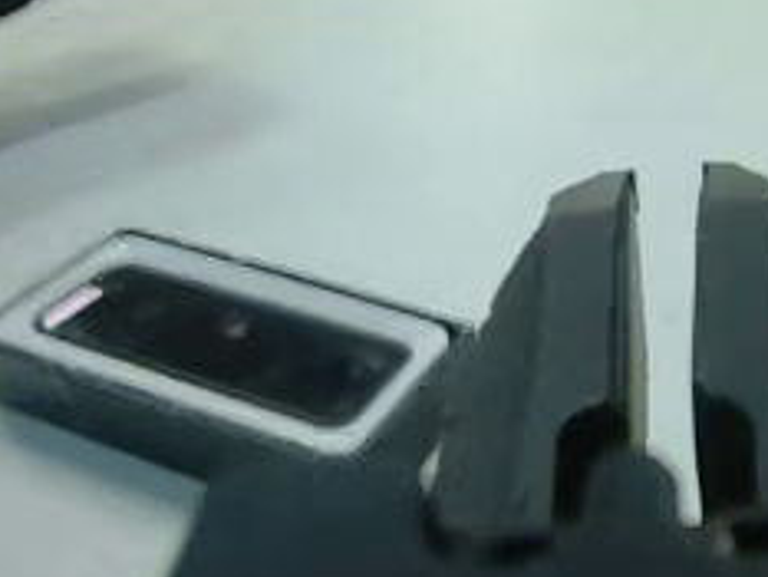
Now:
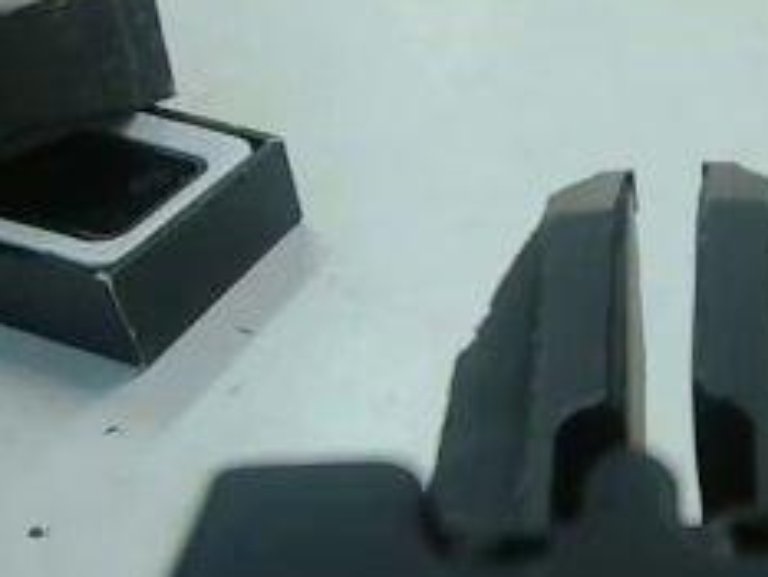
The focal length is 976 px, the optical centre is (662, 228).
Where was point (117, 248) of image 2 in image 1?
[347, 447]
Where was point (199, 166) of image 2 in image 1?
[405, 361]
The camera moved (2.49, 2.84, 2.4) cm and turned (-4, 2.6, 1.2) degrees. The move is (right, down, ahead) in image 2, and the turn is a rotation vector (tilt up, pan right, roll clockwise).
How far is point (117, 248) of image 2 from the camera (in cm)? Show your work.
Match in image 1: (347, 447)
Lens distortion: small
With the camera's turn undone = (347, 447) rotated by (4, -2.6, -1.2) degrees = (306, 386)
Shift in x = 306 - 117 = 189 px
Pixels from centre = 306 - 662 = -356 px
Depth = (focal length * move right - pixels from centre * move ahead) / shift = (976 * 2.49 - (-356) * 2.4) / 189 = (2430.24 - (-854.4)) / 189 = 3284.64 / 189 = 17.4 cm
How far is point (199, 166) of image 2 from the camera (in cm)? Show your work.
Match in image 1: (405, 361)
Lens distortion: small
With the camera's turn undone = (405, 361) rotated by (4, -2.6, -1.2) degrees = (361, 299)
Shift in x = 361 - 199 = 162 px
Pixels from centre = 361 - 662 = -301 px
Depth = (focal length * move right - pixels from centre * move ahead) / shift = (976 * 2.49 - (-301) * 2.4) / 162 = (2430.24 - (-722.4)) / 162 = 3152.64 / 162 = 19.5 cm
